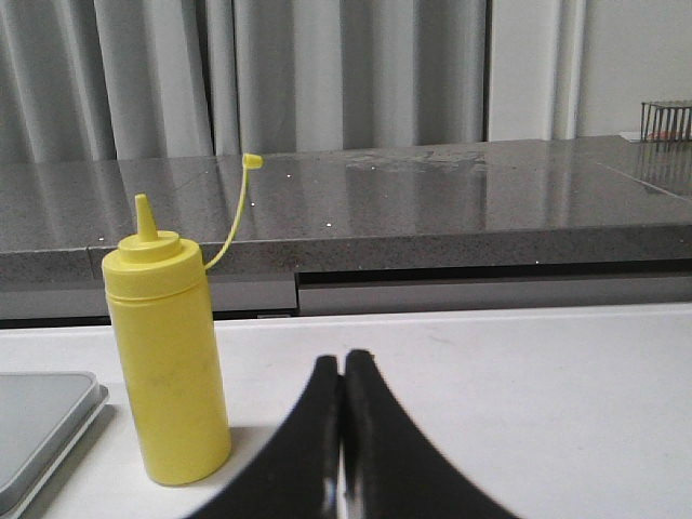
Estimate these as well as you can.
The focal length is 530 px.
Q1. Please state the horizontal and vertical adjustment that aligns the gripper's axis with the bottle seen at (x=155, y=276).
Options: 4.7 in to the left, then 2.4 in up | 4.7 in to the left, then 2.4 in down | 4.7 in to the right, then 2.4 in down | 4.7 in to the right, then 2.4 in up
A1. 4.7 in to the left, then 2.4 in down

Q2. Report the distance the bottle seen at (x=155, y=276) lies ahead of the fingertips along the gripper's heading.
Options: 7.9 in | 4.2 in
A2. 7.9 in

